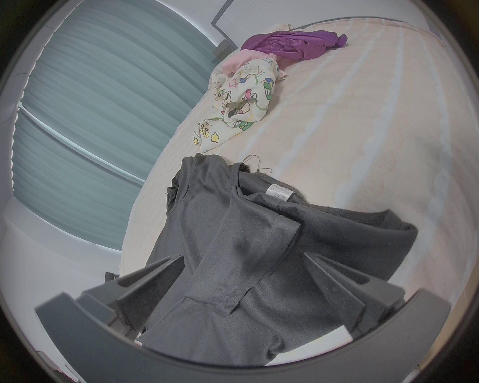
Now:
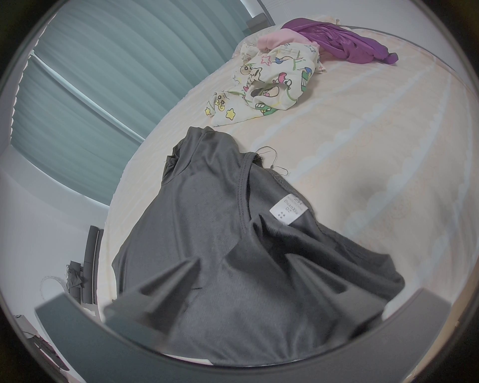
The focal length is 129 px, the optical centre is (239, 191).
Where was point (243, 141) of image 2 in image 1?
[230, 157]
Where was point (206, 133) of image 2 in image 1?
[197, 158]
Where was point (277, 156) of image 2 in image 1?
[261, 160]
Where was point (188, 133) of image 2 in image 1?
[183, 164]
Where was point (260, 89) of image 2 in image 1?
[235, 109]
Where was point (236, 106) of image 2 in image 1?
[218, 129]
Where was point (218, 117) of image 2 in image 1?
[205, 143]
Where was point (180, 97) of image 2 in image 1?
[170, 135]
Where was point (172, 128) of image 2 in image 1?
[168, 164]
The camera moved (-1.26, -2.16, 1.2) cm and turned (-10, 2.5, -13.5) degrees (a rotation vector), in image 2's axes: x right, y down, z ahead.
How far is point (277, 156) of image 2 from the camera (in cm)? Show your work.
Same point in image 1: (261, 160)
Lens distortion: small
Corrected for the turn = (261, 160) rotated by (10, -2.5, 13.5) degrees = (266, 141)
Shift in y = 141 − 156 = -15 px
Pixels from centre = 141 − 191 = -50 px
Depth = (focal length × move down − pixels from centre × move ahead) ÷ shift = (129 × (-2.16) − (-50) × 1.2) ÷ (-15) = (-278.64 − (-60)) ÷ (-15) = -218.64 ÷ (-15) = 14.6 cm
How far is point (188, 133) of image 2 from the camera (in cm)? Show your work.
Same point in image 1: (183, 164)
Lens distortion: too large to triangulate
Depth by eye ≈ 30.5 cm
